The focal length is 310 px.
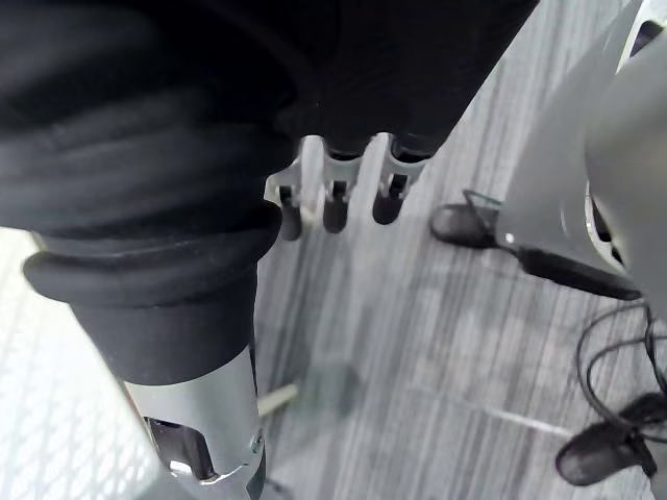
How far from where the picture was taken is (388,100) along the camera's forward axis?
0.073m

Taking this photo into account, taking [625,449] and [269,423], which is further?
[269,423]

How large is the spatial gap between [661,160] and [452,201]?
0.433 metres

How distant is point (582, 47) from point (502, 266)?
0.399 metres

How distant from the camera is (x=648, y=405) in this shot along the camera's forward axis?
1.578 feet

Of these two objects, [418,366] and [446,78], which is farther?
[418,366]

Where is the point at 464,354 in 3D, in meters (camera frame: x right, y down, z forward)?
(0.249, 0.166, 0.562)

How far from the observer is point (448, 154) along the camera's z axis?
58.5 centimetres

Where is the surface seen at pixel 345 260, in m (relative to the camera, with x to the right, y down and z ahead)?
(0.043, -0.001, 0.630)

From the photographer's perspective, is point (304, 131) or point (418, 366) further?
point (418, 366)

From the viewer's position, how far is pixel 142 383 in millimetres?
67

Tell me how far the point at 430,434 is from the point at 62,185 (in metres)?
0.657

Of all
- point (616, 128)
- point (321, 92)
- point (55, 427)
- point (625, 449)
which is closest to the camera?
point (321, 92)

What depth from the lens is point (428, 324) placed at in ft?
1.903

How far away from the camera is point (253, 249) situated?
6.1 cm

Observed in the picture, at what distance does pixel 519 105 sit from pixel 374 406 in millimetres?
603

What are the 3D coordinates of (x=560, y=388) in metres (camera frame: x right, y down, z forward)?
(0.390, 0.209, 0.520)

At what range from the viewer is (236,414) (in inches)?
2.94

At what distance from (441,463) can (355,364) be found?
22.3cm

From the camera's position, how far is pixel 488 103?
1.871ft

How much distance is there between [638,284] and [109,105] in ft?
0.862

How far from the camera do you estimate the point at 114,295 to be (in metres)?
0.054

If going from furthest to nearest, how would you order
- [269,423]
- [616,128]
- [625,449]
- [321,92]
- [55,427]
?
[269,423] > [625,449] > [55,427] > [616,128] > [321,92]
